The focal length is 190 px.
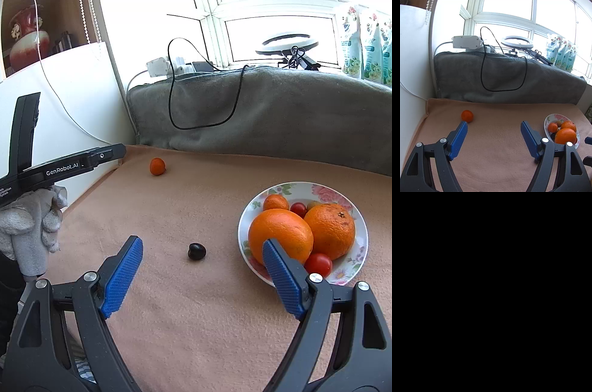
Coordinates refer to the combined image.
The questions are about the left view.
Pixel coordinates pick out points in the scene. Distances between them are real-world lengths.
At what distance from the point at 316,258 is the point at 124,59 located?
64.3 centimetres

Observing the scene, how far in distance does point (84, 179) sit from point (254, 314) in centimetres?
49.1

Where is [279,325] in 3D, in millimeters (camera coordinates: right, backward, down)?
(86, -144, 137)

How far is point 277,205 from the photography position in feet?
0.734

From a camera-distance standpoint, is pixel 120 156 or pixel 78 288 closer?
pixel 78 288

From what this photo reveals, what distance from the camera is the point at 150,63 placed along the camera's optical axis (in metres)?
0.398

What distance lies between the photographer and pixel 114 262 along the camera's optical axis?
0.086 m

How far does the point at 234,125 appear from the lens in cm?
34.4

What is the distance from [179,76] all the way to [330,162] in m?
0.357

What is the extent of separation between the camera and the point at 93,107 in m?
0.405

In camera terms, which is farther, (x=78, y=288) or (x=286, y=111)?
(x=286, y=111)

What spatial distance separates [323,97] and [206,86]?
22.4 centimetres

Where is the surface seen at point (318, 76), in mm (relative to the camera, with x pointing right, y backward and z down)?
(204, -212, -198)

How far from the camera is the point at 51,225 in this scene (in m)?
0.169

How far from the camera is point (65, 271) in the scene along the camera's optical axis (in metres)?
0.258

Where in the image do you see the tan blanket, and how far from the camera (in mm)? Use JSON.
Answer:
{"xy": [200, 302], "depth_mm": 193}

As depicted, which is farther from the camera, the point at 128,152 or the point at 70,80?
the point at 128,152

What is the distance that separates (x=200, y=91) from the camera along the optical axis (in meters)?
0.331
